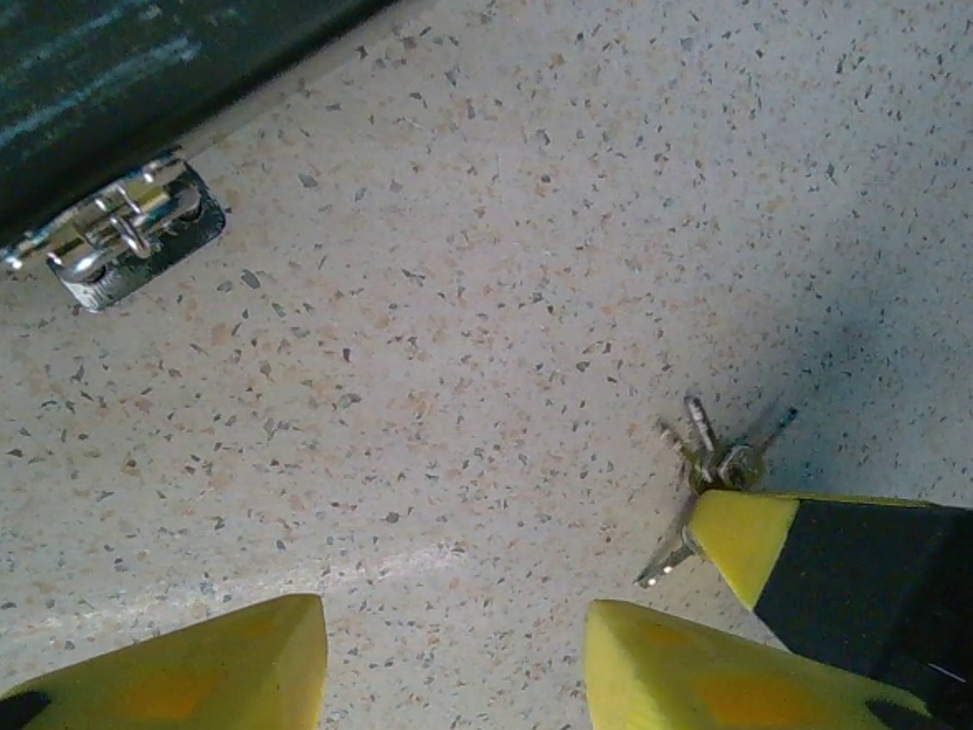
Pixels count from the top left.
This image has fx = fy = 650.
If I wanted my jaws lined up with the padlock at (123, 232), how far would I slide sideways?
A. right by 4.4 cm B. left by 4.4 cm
B
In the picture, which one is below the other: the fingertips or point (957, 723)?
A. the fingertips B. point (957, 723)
B
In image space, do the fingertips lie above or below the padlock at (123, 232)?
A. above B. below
B
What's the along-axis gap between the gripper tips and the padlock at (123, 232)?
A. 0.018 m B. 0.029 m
A
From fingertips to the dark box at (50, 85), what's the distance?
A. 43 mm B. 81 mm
B
